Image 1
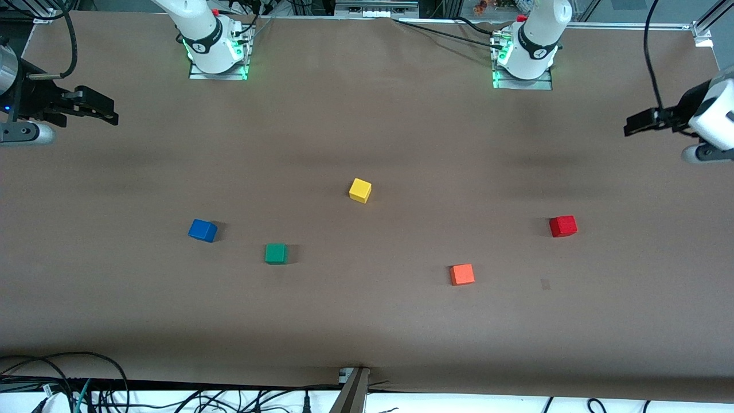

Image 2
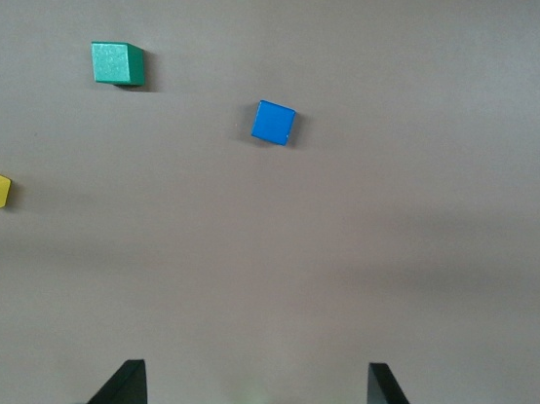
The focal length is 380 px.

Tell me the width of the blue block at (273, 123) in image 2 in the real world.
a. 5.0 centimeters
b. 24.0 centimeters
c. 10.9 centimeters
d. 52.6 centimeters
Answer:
a
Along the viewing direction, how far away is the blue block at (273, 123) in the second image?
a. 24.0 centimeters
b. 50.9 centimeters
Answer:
b
